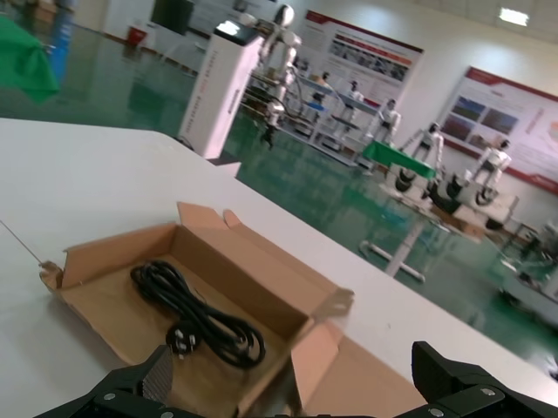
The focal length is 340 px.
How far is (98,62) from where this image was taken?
4344 mm

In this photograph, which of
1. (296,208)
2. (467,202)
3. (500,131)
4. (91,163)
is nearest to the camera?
(91,163)

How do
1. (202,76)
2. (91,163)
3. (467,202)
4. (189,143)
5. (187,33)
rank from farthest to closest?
(187,33)
(189,143)
(202,76)
(467,202)
(91,163)

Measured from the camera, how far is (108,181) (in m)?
0.640

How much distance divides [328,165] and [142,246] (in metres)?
4.621

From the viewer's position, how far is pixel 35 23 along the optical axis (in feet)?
14.158

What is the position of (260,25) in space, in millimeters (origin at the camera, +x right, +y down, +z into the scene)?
(-134, -1239, 2270)

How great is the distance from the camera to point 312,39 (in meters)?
5.338

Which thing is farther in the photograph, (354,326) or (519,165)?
(519,165)

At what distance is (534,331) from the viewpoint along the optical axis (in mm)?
2616

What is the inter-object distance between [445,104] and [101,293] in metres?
5.407

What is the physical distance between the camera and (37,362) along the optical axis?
29.9 cm

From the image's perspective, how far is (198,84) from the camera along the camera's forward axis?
2110mm

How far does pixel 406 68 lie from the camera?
4.971 metres

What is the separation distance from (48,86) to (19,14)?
4.016 metres

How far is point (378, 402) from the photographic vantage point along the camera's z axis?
1.250 feet

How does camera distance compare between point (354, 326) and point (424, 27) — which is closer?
point (354, 326)

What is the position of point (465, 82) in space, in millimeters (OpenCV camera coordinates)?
(2590, -1801, 4740)

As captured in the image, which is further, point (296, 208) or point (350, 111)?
point (350, 111)

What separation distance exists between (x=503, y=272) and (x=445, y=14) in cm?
363.4

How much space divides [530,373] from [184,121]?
82.85 inches

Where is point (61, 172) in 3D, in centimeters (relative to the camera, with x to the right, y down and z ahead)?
(-38.9, -6.7, 60.2)

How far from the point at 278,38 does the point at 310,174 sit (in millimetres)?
2136
